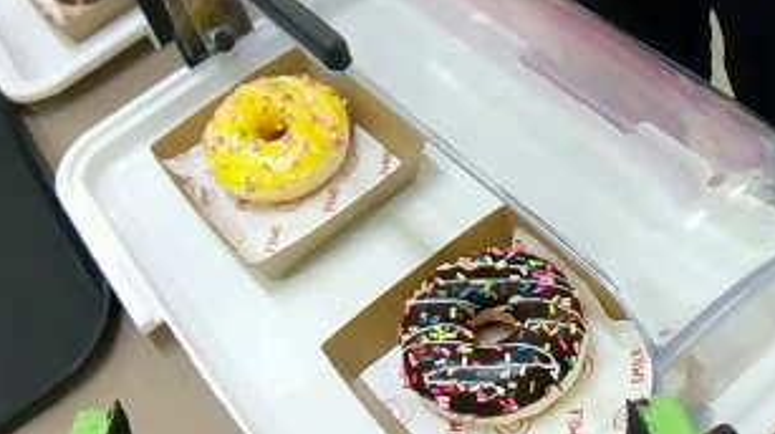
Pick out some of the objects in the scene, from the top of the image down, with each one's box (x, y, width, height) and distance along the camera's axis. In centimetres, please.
brown cardboard box: [151, 48, 273, 230]; 58.2 cm
yellow frosted donut: [202, 76, 149, 128]; 58.0 cm
chocolate donut: [399, 245, 189, 176]; 43.9 cm

